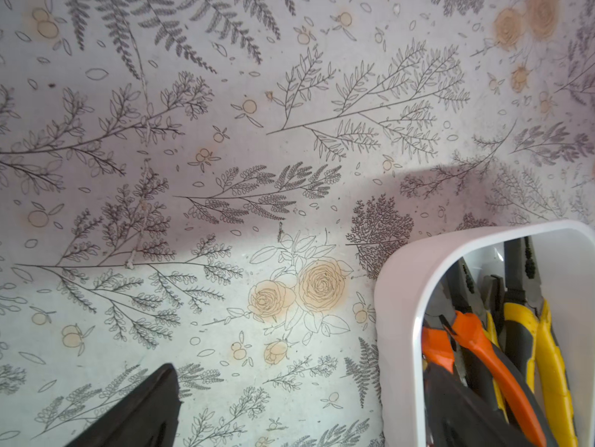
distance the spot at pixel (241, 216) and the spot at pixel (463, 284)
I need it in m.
0.174
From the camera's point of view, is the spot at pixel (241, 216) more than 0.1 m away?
yes
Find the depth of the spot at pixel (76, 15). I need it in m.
0.144
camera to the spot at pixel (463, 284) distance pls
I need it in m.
0.186
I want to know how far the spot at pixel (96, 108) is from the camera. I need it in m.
0.150
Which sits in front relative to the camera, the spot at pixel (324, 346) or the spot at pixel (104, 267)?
spot at pixel (104, 267)
